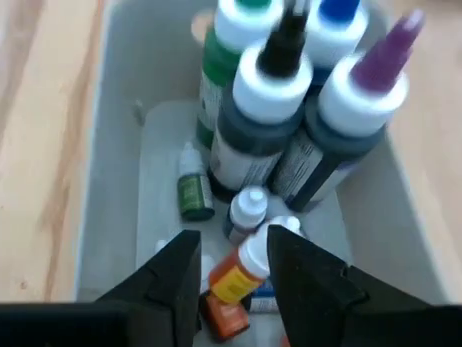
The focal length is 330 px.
Question: Give your best guess for how wide the white cap seen at <247, 211> is.
Answer: 1.7 centimeters

Question: what is distance between the white cap seen at <247, 211> and the orange vial seen at <240, 273>
Answer: 3.0 centimeters

Question: How far away from the viewer does the orange vial seen at <240, 273> sit?
Answer: 13.1 centimeters

